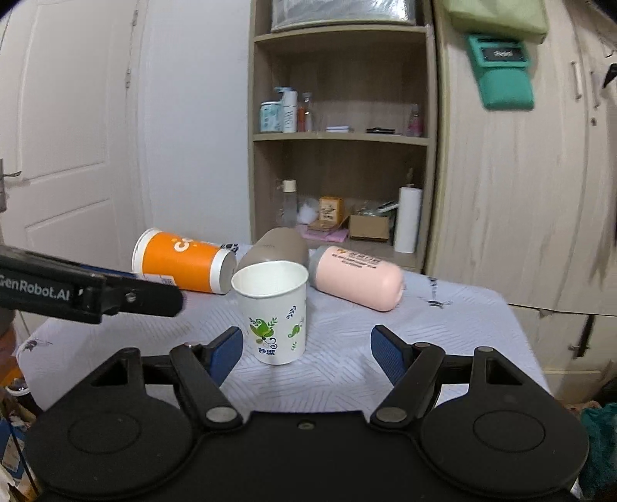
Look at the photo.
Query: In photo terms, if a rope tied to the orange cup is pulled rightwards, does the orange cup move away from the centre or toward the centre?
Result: toward the centre
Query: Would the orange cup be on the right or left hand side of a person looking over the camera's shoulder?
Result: left
